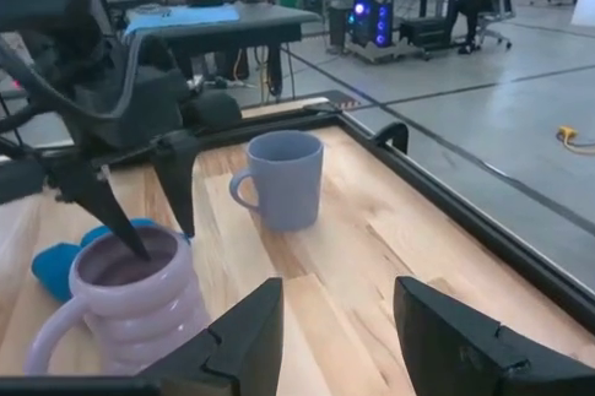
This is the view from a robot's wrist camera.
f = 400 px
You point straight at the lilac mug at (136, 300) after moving 12.0 cm to the left and 8.6 cm down.
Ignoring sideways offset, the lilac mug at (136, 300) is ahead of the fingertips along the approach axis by 13.3 cm.
